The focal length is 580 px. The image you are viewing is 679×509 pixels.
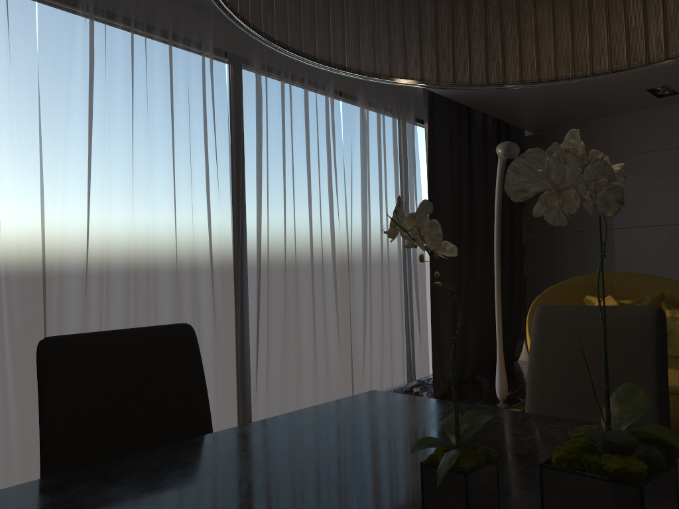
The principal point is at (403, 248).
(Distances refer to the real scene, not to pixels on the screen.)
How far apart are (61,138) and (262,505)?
2.63 metres

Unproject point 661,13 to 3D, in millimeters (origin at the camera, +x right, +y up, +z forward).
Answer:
(349, 318, 789)

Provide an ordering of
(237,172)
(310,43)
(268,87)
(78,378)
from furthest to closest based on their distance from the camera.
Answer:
(268,87), (237,172), (78,378), (310,43)

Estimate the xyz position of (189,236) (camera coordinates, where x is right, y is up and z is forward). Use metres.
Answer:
(-1.23, 0.07, 3.35)

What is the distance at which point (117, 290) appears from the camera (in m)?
3.00

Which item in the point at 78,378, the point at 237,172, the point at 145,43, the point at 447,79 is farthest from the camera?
the point at 237,172

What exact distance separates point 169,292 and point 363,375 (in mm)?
1830

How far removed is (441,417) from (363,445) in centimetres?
24

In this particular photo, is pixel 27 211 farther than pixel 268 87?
No

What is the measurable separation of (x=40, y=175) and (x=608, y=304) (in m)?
3.44

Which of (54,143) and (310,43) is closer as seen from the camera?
(310,43)

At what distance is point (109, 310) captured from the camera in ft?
9.82

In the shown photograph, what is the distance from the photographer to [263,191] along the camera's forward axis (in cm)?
385

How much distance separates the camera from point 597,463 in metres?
0.59

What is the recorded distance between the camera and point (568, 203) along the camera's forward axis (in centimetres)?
47

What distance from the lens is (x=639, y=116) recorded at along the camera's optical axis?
5.51m

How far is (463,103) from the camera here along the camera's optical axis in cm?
507

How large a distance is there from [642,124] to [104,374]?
5.30 meters

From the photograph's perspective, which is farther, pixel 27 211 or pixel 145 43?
pixel 145 43

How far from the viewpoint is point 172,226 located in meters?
3.23

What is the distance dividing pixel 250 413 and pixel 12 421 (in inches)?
53.3

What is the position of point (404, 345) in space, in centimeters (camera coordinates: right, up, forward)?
(1, -85, 512)

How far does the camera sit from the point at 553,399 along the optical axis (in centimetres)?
162
